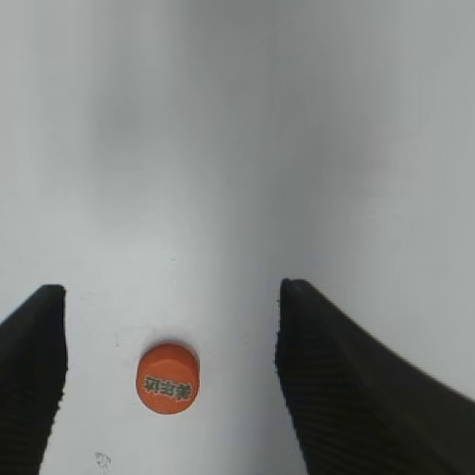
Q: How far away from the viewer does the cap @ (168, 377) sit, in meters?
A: About 0.216 meters from the camera.
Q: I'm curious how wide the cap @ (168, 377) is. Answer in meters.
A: Looks like 0.028 meters.
